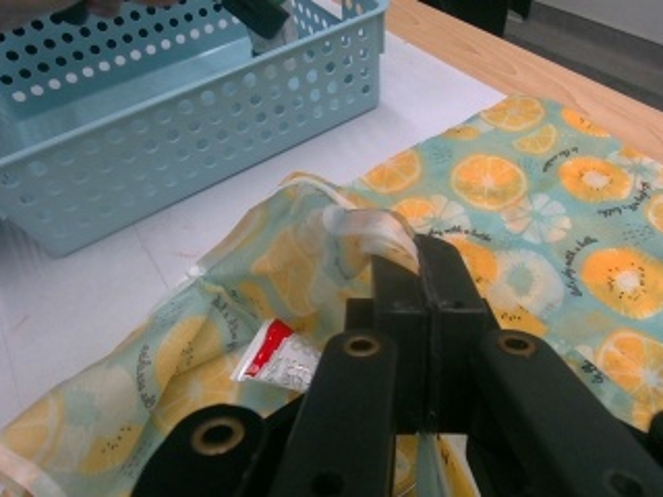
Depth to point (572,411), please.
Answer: 5.7 centimeters
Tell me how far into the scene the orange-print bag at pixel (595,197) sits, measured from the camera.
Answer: 27.4 centimeters
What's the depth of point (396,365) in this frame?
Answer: 7.0 centimeters
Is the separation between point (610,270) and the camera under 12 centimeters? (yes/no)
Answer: no
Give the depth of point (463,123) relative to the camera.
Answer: 33.0 centimeters
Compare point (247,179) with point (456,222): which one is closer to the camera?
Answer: point (456,222)
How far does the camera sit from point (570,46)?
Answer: 149.1 centimeters
